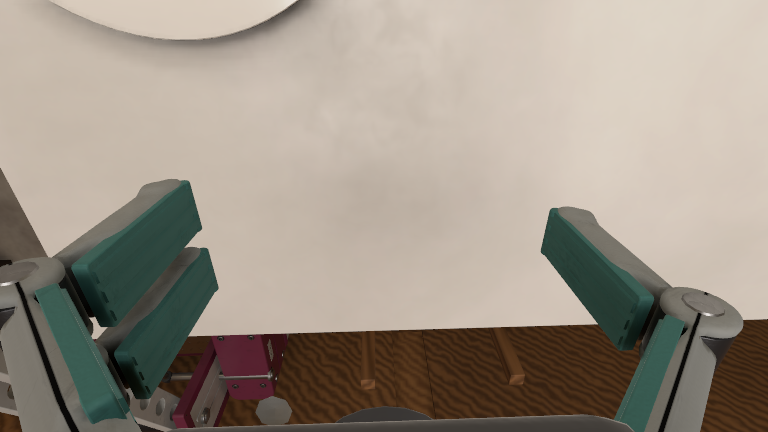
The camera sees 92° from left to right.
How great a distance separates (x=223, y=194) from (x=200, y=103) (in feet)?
0.267

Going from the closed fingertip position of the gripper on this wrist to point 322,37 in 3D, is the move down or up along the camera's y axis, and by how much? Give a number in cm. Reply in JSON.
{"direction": "up", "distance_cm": 14.1}

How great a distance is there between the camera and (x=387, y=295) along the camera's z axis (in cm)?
40.1

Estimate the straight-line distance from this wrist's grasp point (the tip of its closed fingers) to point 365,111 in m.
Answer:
0.198

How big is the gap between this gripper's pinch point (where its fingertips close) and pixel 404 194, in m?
0.214

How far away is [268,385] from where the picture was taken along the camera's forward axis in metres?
0.975

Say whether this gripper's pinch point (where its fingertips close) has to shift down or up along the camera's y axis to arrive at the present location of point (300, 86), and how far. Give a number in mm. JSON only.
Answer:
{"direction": "up", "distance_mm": 110}

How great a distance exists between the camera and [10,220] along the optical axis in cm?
116.6

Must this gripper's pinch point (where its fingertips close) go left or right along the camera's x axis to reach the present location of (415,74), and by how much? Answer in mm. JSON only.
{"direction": "right", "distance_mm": 28}

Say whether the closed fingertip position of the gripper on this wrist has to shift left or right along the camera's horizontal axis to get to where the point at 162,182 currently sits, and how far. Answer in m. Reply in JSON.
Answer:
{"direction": "left", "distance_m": 0.066}

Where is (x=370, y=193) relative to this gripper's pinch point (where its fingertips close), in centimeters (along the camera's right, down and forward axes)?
(-1.0, -2.7, 21.0)

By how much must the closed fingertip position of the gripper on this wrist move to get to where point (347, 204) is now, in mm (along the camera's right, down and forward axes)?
(-32, -17, 215)

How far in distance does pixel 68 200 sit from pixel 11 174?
0.046 meters

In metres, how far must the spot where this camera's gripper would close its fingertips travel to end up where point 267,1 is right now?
0.209

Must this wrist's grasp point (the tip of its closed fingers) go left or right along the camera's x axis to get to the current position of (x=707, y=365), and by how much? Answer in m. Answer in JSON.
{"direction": "right", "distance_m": 0.069}

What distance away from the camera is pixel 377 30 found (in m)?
0.279

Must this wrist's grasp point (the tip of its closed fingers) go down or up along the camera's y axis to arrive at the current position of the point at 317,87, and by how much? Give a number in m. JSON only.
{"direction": "up", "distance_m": 0.109}

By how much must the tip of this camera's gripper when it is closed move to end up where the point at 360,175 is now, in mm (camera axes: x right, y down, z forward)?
(-19, -43, 201)

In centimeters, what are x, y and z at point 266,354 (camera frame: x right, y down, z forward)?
(-29.5, 34.8, 93.1)

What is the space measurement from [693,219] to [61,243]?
618mm
